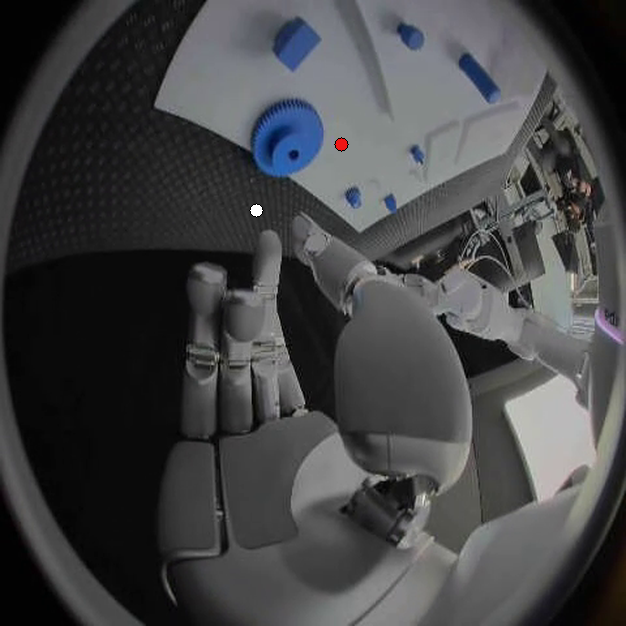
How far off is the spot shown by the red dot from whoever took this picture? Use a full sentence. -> Seen from the camera, the spot shown by the red dot lies at a depth of 14.5 centimetres.
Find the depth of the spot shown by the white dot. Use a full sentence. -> The scene depth at the spot shown by the white dot is 19.9 centimetres.
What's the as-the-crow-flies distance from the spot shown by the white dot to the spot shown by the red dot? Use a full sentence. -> The actual distance between the spot shown by the white dot and the spot shown by the red dot is close to 11.7 centimetres.
